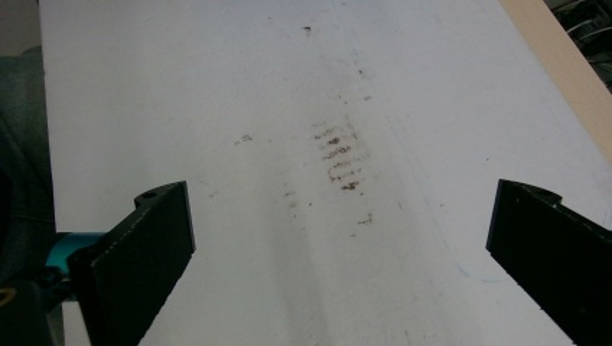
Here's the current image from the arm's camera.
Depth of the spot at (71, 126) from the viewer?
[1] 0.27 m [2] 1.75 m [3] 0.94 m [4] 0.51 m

[1]

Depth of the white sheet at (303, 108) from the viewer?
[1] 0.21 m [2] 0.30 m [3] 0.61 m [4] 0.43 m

[2]

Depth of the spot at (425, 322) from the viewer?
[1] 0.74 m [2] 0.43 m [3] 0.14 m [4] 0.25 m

[4]

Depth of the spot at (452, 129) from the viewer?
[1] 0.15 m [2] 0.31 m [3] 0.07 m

[2]

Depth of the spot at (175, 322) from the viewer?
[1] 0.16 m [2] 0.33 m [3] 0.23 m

[3]

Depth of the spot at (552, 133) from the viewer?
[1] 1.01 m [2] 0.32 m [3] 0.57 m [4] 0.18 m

[2]

